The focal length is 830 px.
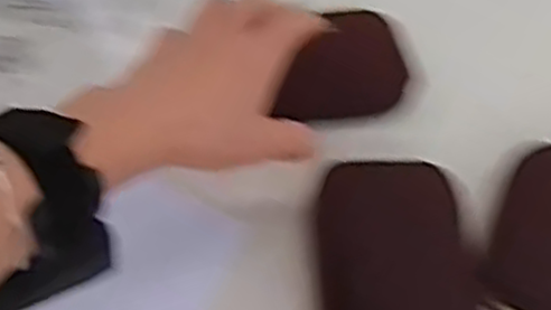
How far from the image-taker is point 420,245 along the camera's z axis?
0.459m

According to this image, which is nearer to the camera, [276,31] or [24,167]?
[24,167]

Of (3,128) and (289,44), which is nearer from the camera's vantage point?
(3,128)

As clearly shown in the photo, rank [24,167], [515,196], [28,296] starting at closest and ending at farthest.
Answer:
[24,167]
[28,296]
[515,196]

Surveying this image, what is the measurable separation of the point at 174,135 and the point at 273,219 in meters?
0.110

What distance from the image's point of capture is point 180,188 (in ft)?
1.452

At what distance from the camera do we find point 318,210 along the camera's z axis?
461mm

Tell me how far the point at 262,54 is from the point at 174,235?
0.357ft

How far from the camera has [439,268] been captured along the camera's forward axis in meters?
0.454

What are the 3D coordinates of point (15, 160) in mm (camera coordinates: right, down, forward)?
(-99, 2, 307)

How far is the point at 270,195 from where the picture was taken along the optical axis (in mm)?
458

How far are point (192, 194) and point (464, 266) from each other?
15.1 cm

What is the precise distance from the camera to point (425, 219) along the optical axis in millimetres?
464

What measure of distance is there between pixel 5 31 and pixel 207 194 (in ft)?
0.617

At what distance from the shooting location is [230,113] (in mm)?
392

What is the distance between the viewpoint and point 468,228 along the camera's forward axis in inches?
18.44

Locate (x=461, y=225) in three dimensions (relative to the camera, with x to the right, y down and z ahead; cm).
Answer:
(10.2, 3.9, 46.9)

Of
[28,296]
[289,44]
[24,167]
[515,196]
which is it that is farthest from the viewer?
[515,196]

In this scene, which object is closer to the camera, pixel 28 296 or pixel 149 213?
pixel 28 296

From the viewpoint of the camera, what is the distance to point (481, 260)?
0.458 m

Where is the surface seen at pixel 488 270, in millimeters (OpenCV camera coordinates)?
(113, 62, 454)

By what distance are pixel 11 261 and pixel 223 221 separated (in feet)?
0.523

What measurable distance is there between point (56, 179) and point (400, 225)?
216 mm
